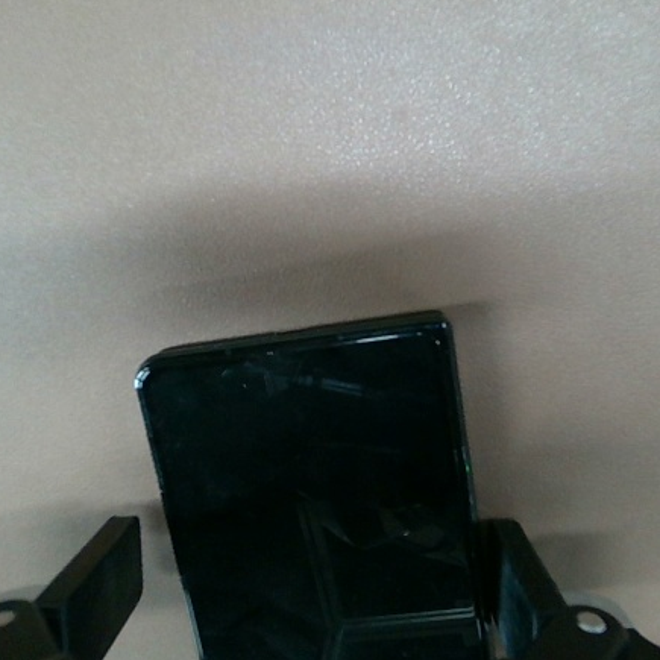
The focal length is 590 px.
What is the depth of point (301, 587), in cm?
13.6
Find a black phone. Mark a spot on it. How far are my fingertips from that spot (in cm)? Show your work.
Where the fingertips would meet: at (315, 533), depth ≈ 16.4 cm
Black phone: at (311, 452), depth ≈ 12.9 cm
Ahead = object depth - fingertip depth = 12.9 - 16.4 = -3.5 cm
Right of the fingertips ≈ 0.1 cm
Down from the fingertips ≈ -3.1 cm
Total distance = sqrt(ahead^2 + right^2 + down^2) = sqrt((-3.5)^2 + 0.1^2 + (-3.1)^2) = 4.7 cm
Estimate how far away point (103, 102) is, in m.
0.127
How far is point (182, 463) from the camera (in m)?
0.131
